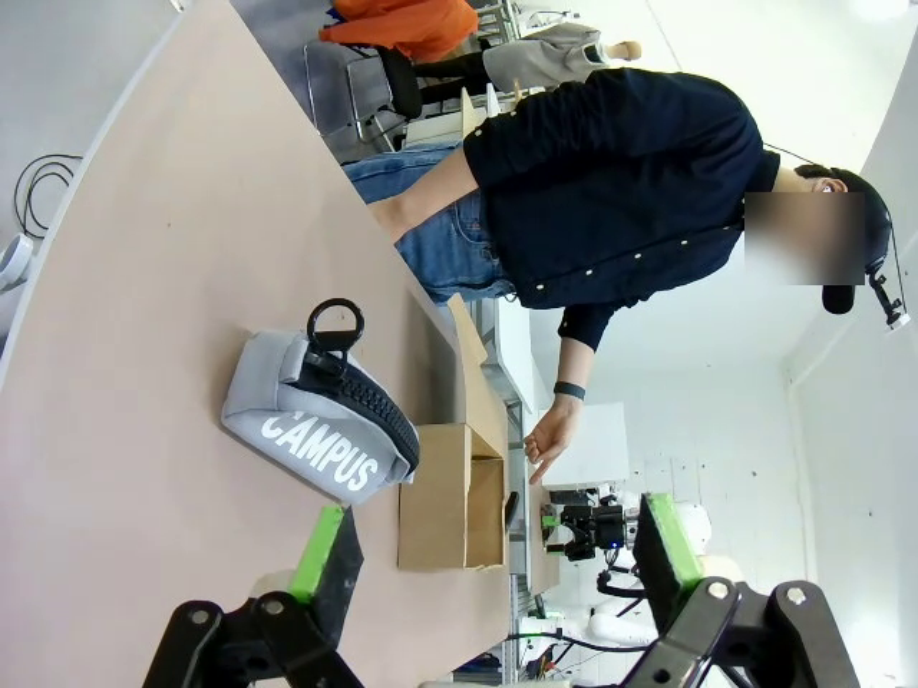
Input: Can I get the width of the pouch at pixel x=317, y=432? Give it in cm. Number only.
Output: 10.8
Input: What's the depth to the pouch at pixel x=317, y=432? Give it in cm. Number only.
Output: 40.3
